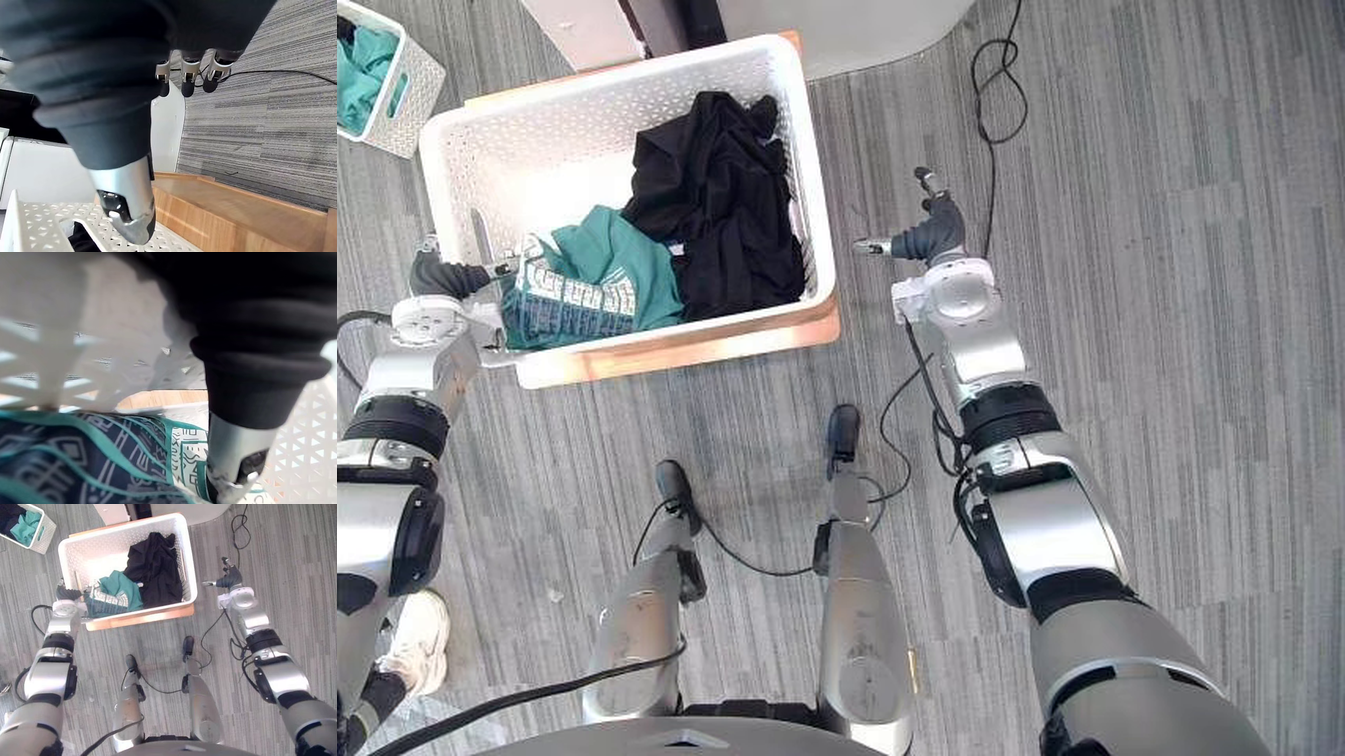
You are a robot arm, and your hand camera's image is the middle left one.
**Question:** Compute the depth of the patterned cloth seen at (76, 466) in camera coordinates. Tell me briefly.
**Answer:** Close to 52 mm.

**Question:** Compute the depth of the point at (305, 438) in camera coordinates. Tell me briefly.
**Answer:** Looks like 136 mm.

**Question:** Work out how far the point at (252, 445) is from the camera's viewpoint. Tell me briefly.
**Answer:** I'd estimate 60 mm.

